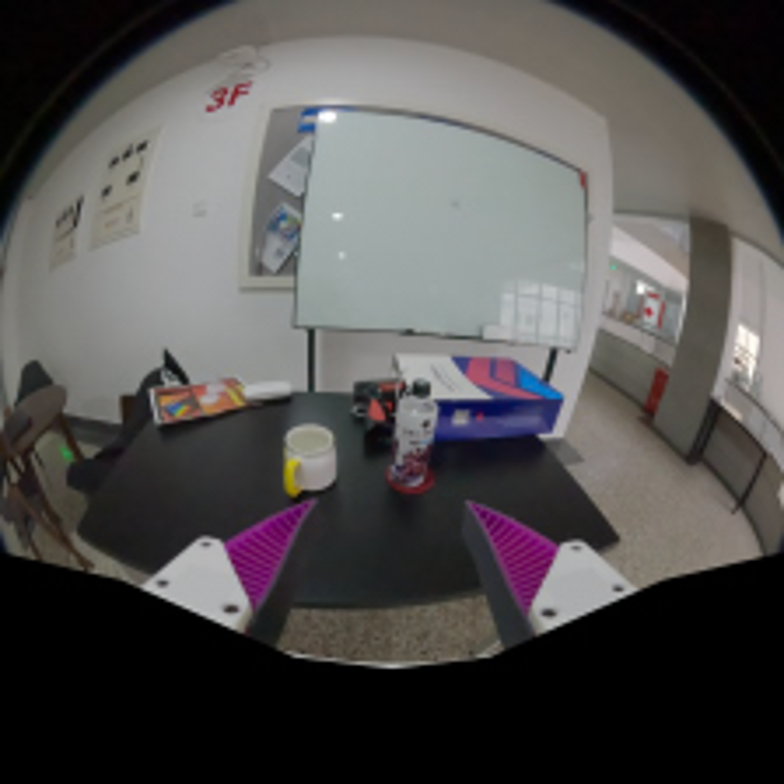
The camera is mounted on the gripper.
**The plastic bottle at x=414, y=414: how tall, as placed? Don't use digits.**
eighteen centimetres

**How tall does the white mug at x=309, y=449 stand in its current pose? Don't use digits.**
nine centimetres

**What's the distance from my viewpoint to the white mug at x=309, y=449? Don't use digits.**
fifty-two centimetres

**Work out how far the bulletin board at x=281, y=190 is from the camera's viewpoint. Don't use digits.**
one hundred fourteen centimetres

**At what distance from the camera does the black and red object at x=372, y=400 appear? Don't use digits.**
seventy-two centimetres

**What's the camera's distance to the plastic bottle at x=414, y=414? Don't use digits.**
forty-six centimetres

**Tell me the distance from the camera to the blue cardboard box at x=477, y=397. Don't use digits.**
sixty-eight centimetres

